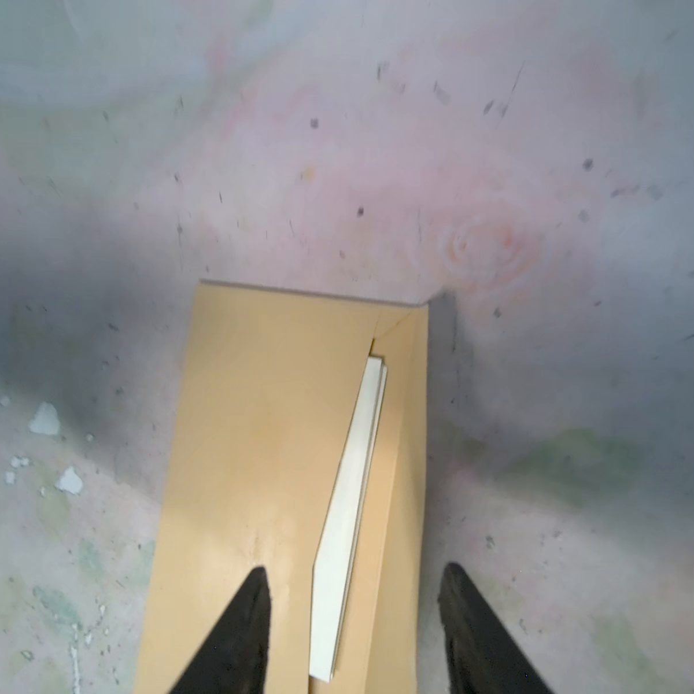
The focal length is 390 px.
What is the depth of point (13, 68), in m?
0.239
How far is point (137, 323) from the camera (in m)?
0.206
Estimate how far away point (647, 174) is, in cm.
15.6
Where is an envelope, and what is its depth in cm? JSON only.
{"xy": [268, 421], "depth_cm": 18.4}
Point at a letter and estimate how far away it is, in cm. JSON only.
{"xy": [354, 469], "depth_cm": 17.3}
